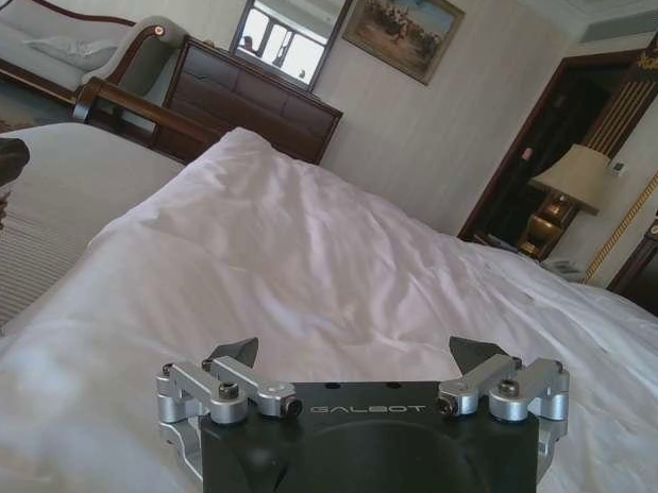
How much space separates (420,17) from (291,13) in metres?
1.006

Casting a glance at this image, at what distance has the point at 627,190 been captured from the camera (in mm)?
2427

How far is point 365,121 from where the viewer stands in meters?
3.523

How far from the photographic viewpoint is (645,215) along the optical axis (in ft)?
7.410

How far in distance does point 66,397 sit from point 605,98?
4179mm

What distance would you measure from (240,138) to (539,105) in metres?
3.115

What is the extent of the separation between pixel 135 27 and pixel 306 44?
125.9 centimetres

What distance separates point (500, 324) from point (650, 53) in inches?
112.59

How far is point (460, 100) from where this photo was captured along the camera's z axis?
11.635ft

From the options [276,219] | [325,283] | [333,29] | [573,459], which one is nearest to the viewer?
[573,459]

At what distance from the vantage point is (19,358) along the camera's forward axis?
238 mm

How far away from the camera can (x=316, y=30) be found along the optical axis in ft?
10.528

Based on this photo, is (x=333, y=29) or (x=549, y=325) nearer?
(x=549, y=325)

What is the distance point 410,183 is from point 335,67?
117.0cm

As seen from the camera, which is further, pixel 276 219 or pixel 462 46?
pixel 462 46

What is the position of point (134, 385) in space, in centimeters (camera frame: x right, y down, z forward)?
(-11.5, 8.2, 24.7)

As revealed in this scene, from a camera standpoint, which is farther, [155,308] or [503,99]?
[503,99]

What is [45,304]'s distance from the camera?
0.294 metres

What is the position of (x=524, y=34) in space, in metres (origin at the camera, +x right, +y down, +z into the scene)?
(1.604, -1.740, 3.418)

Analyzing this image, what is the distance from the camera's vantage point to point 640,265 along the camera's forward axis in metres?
2.132

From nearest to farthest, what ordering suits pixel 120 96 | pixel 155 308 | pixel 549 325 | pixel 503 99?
pixel 155 308
pixel 549 325
pixel 120 96
pixel 503 99

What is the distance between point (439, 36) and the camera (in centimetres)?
334.8

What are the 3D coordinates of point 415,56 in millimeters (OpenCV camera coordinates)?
(695, -1532, 3383)
